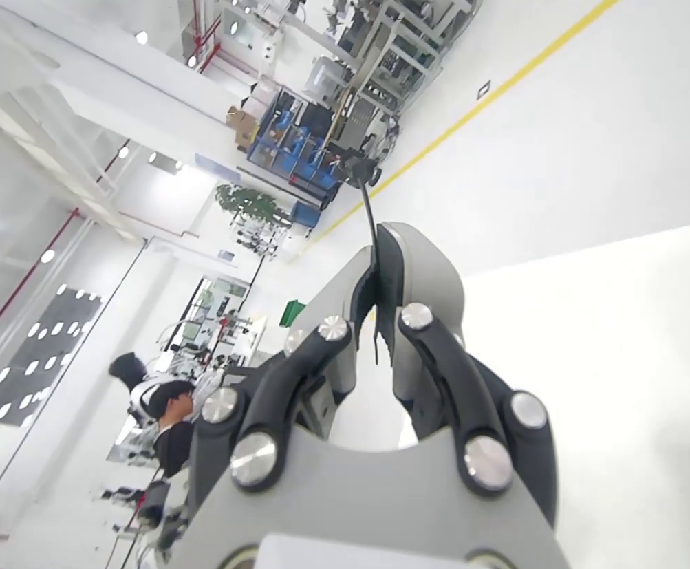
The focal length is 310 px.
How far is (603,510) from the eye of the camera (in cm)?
25.6

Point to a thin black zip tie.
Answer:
(367,206)

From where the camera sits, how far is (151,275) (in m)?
6.897

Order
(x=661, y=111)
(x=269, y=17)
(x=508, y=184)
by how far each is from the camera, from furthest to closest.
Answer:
(x=269, y=17)
(x=508, y=184)
(x=661, y=111)

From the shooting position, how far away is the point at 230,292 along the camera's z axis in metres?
6.977

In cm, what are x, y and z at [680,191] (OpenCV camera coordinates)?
(98.8, -27.2, 78.0)

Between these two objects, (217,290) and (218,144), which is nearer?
(218,144)

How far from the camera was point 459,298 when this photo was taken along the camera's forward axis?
0.097 meters

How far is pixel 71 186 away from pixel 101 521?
5.624 meters

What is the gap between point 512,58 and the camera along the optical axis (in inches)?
70.39

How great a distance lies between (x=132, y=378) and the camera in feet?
8.152

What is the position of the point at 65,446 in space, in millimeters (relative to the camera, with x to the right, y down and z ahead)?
(-4296, 2422, 5631)

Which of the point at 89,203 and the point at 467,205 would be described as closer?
the point at 467,205

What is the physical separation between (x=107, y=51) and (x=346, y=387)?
665.4 centimetres

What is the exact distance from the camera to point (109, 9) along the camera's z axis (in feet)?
15.481

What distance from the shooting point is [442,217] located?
1.922 meters

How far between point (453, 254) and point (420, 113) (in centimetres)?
216.4

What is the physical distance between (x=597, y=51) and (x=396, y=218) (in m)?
1.656
